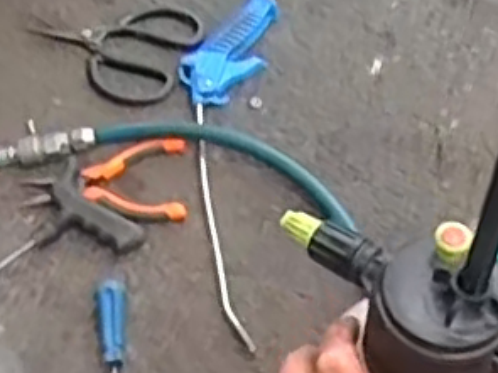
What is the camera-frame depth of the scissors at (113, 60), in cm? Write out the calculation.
Edges: (28, 31), (196, 15)
Actual span parallel to the image plane: about 16.6 cm
Span in the image = sqrt((196 - 28)^2 + (31 - 15)^2) = 169 px
Focal length: about 960 px
Depth = focal length * actual span / span in the image = 960 * 16.6 / 169 = 94.3 cm
